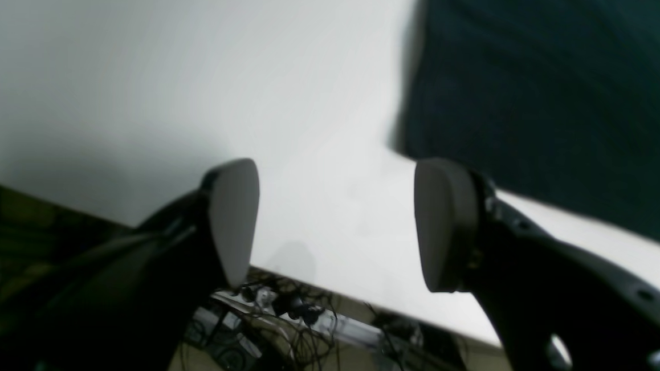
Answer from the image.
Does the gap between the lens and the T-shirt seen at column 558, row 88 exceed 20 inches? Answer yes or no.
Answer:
no
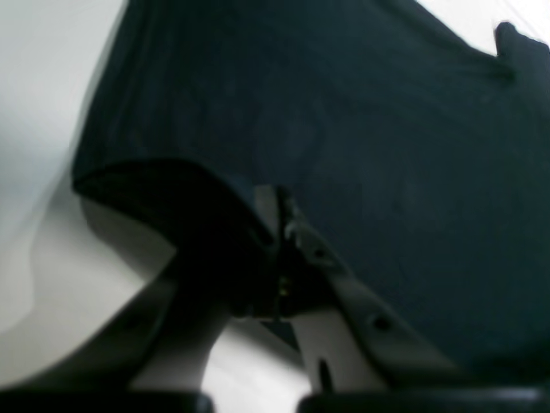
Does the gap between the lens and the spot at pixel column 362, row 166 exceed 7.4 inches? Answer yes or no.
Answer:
yes
